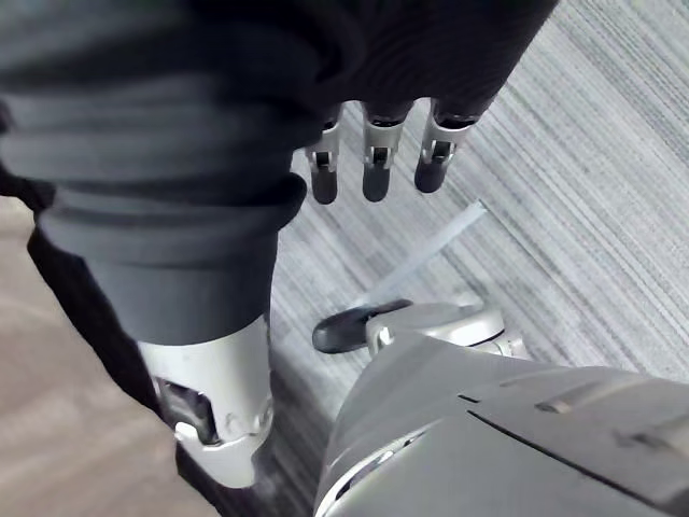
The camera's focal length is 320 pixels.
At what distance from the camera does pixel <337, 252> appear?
Roughly 58.4 cm
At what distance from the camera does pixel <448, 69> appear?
Roughly 7.9 cm
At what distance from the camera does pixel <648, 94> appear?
Roughly 54.0 cm
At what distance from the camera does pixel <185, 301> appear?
Roughly 7.2 cm
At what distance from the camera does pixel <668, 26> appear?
Roughly 53.9 cm
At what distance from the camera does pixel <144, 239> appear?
Roughly 6.1 cm
